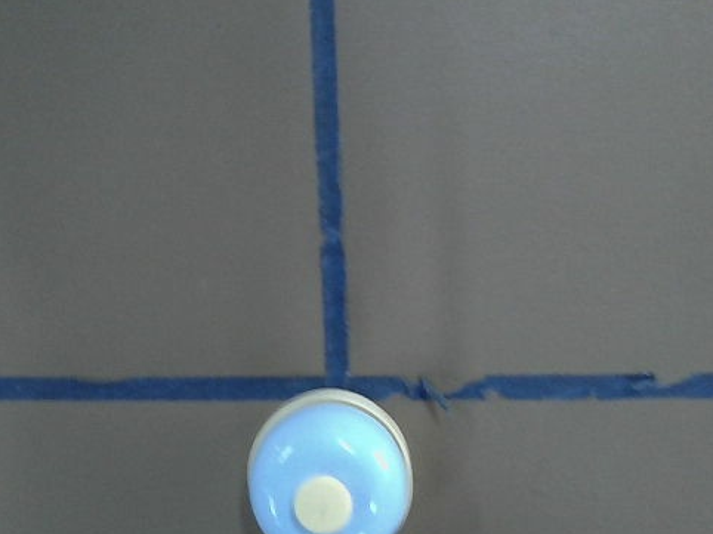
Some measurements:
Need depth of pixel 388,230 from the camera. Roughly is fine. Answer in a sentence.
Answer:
The distance from the camera to pixel 388,230 comes out to 28 cm.
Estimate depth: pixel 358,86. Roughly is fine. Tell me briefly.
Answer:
The z-distance from the camera to pixel 358,86 is 28 cm.
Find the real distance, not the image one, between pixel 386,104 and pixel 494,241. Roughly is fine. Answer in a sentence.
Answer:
The direct distance between pixel 386,104 and pixel 494,241 works out to 7 cm.
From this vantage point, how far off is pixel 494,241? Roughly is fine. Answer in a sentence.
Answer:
Seen from the camera, pixel 494,241 lies at a depth of 27 cm.
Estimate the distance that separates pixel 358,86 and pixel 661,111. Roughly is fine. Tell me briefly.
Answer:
From pixel 358,86 to pixel 661,111 it is 12 cm.
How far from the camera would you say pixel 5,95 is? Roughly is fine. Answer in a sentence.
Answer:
The estimated depth of pixel 5,95 from the camera is 28 cm.
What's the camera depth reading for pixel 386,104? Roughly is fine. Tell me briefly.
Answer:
The distance from the camera to pixel 386,104 is 28 cm.
